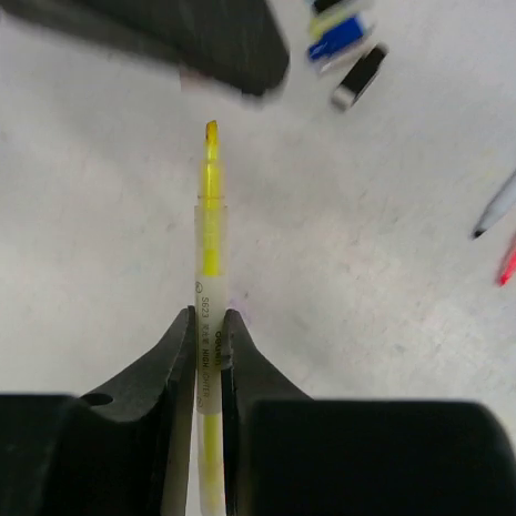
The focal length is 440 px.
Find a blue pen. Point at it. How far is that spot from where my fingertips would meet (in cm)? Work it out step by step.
Where the fingertips would meet: pixel (211, 321), depth ≈ 14.9 cm
Blue pen: pixel (352, 30), depth ≈ 25.5 cm
Forward = object depth - fingertip depth = 25.5 - 14.9 = 10.6 cm
Right of the fingertips ≈ 7.9 cm
Down from the fingertips ≈ -16.0 cm
Total distance = √(forward² + right² + down²) = √(10.6² + 7.9² + (-16.0)²) = 20.8 cm
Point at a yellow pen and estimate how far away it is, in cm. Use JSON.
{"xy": [211, 211], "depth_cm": 13.7}
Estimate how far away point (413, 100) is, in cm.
25.8
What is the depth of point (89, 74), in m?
0.30
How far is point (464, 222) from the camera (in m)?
0.25
